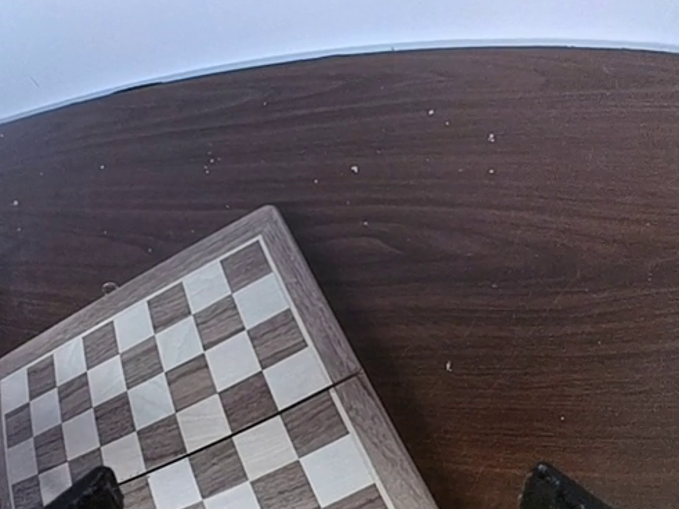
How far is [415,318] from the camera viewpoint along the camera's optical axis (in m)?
0.290

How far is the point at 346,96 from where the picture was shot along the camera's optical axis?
41.9cm

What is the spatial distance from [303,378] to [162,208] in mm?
223

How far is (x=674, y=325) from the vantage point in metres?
0.244

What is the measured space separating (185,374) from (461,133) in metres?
0.273

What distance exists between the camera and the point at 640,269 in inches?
10.60

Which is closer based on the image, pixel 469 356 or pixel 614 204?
pixel 469 356

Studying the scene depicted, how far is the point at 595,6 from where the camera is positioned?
380 millimetres

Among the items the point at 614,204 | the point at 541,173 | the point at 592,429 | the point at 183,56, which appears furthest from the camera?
the point at 183,56

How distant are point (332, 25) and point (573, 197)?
30.8 centimetres

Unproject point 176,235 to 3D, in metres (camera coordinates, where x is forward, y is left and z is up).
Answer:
(0.372, 0.135, 0.015)

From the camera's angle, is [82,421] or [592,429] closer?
[592,429]

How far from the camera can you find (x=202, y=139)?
0.434 metres

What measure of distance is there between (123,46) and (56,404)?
44.0cm

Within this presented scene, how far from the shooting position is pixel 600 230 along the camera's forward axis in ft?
0.954

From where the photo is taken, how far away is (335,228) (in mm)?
340

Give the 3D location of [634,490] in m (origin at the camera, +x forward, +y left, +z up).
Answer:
(0.203, -0.164, -0.130)

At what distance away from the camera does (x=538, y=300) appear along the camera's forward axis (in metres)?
0.276

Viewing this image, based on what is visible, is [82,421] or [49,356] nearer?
[82,421]

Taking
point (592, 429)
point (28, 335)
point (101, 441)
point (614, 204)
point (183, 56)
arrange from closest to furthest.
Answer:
point (592, 429), point (101, 441), point (614, 204), point (28, 335), point (183, 56)

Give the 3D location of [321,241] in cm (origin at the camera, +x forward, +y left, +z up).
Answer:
(33.6, 1.3, 0.9)

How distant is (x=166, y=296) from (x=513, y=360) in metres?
0.231

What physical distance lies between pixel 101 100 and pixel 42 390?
1.317ft
